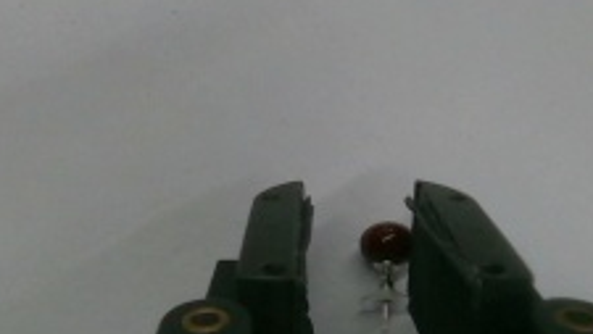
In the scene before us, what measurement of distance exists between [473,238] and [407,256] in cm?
4.0

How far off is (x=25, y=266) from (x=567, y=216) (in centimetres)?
11.8

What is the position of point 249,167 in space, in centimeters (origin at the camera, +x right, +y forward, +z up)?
(-1.1, 13.0, 0.0)

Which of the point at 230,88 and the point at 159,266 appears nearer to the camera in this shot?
the point at 159,266

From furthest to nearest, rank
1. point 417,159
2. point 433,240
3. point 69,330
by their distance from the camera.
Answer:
point 417,159 → point 69,330 → point 433,240

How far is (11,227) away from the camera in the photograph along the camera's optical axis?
0.399 ft

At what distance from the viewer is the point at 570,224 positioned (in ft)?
0.415

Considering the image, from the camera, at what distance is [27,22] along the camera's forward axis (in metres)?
0.147

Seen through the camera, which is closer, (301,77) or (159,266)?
(159,266)

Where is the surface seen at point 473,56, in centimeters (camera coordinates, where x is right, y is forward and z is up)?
(4.5, 14.7, 2.8)

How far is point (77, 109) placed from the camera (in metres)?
0.136

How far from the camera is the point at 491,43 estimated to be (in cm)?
14.9

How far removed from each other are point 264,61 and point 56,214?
61 mm

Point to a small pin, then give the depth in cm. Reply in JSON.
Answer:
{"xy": [388, 264], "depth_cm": 11.9}

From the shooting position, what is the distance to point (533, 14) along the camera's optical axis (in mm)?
155

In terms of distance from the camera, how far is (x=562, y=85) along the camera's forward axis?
0.472ft

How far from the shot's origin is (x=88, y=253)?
119 mm
